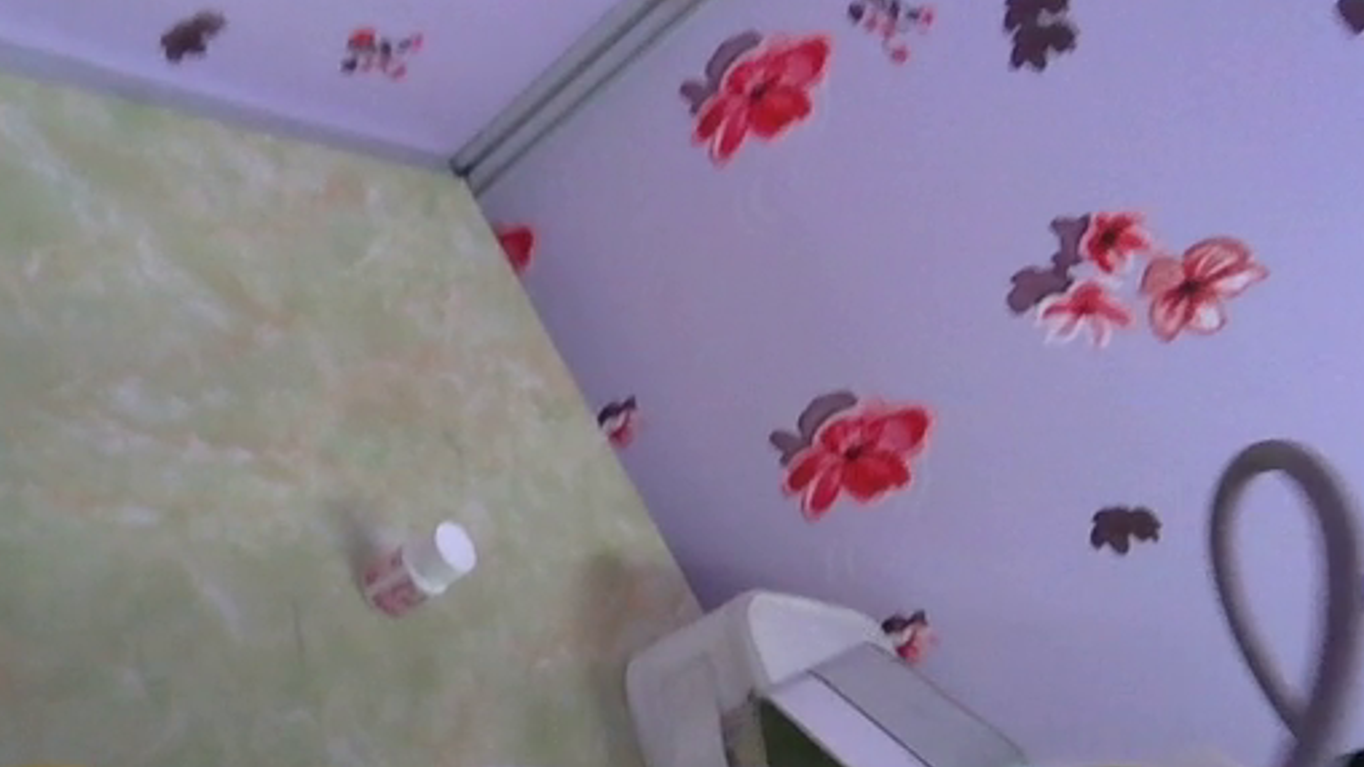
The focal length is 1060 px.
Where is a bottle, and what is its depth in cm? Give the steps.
Position in the image: (422, 567)
Edges: (367, 597), (471, 542)
Span in the image = √((471 - 367)² + (597 - 542)²) = 118 px
Actual span ≈ 5.7 cm
Distance = focal length × actual span / span in the image = 1060 × 5.7 / 118 = 51.2 cm
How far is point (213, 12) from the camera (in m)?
0.591
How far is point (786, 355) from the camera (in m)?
0.781
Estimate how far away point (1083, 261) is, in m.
0.684
